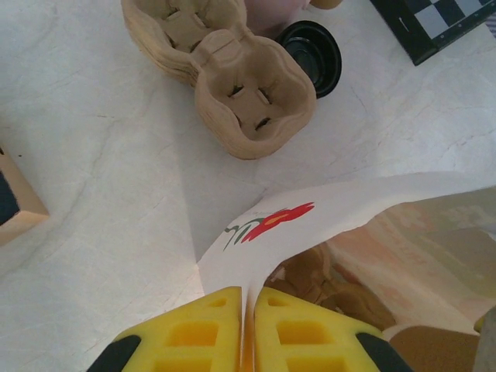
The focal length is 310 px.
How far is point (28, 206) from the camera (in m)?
0.268
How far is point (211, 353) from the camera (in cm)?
5.8
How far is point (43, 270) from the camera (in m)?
0.296
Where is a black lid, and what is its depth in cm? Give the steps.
Position in the image: (307, 40)
Endpoints: (293, 23), (337, 83)
Size in pixels = √((337 − 293)² + (83 − 23)²) = 74 px
Physical size ≈ 8.6 cm
Depth = focal length × physical size / size in pixels = 310 × 8.6 / 74 = 36.0 cm
